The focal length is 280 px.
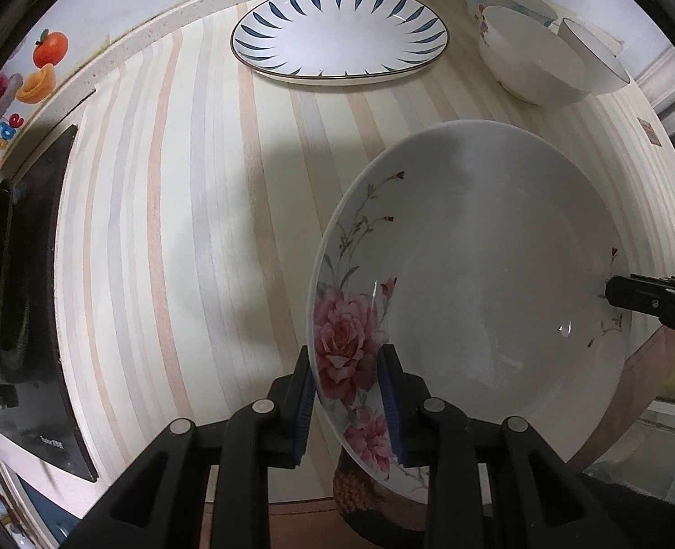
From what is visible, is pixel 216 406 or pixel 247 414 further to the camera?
pixel 216 406

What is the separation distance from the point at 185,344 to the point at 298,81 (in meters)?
0.206

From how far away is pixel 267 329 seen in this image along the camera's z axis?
0.158 metres

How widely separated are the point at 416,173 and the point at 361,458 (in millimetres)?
139

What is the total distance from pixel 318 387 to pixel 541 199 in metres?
0.171

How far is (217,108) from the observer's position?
18.3 cm

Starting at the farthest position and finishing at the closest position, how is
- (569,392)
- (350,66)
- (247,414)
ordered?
(350,66) > (569,392) > (247,414)

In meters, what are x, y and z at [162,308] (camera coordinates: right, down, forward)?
(-0.120, 0.023, 0.162)

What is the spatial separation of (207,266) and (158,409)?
4.46 inches

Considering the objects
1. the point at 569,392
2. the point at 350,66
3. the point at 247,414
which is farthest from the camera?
the point at 350,66

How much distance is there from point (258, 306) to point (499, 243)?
15.3cm

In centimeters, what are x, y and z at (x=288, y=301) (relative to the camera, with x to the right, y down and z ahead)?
(-2.9, 1.6, 16.0)

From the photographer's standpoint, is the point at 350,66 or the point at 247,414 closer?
the point at 247,414

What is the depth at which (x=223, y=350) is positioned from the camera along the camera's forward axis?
15.7cm

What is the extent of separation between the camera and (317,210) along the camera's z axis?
0.167m

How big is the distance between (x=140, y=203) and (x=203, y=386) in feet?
0.485

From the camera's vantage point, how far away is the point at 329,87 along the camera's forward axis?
0.181m

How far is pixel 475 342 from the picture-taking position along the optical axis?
14.6 centimetres

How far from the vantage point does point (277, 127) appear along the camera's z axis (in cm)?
17.7

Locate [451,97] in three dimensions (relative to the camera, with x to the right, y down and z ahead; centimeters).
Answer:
(9.1, -14.4, 17.7)

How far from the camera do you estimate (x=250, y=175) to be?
0.173 meters

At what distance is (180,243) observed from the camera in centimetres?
16.8

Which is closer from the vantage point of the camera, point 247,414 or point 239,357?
point 247,414
